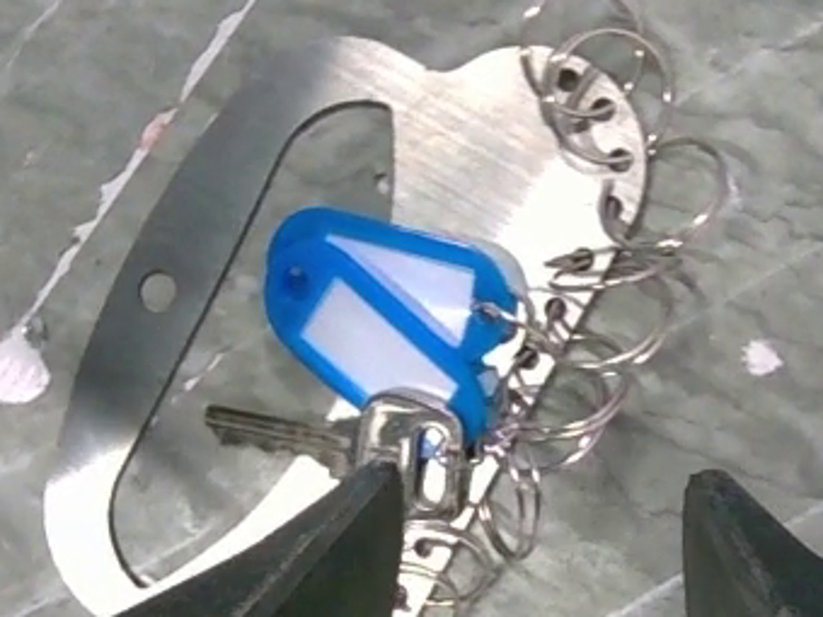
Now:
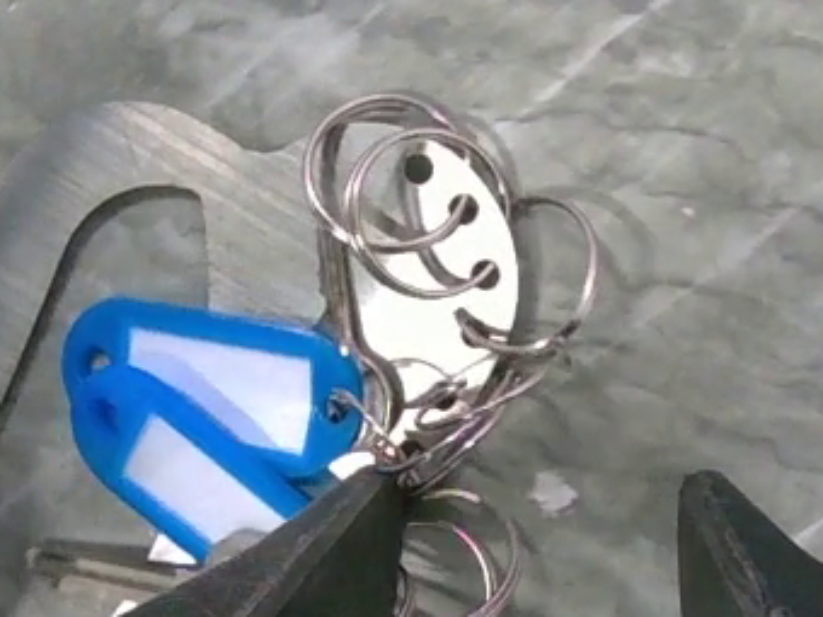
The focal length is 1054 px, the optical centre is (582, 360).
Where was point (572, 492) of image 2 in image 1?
[778, 360]
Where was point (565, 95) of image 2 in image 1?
[820, 34]
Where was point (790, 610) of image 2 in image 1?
on the gripper
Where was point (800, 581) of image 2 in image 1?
on the gripper
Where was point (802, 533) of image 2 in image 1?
out of view
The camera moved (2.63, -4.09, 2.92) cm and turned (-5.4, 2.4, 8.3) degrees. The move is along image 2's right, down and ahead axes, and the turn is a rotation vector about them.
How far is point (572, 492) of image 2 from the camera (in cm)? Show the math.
In image 1: (778, 360)
Lens distortion: small
Without the rotation = (778, 360) rotated by (5.4, -2.4, -8.3) degrees = (725, 236)
Disparity in y = 236 − 492 = -256 px
Pixels from centre = 236 − 360 = -124 px
Depth = (focal length × move down − pixels from centre × move ahead) / disparity = (1054 × (-4.09) − (-124) × 2.92) / (-256) = (-4310.86 − (-362.08)) / (-256) = -3948.78 / (-256) = 15.4 cm
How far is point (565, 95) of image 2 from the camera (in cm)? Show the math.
In image 1: (820, 34)
Lens distortion: small
Without the rotation = (820, 34) rotated by (5.4, -2.4, -8.3) degrees = (724, -104)
Disparity in y = -104 − 95 = -199 px
Pixels from centre = -104 − 360 = -464 px
Depth = (focal length × move down − pixels from centre × move ahead) / disparity = (1054 × (-4.09) − (-464) × 2.92) / (-199) = (-4310.86 − (-1354.88)) / (-199) = -2955.98 / (-199) = 14.9 cm
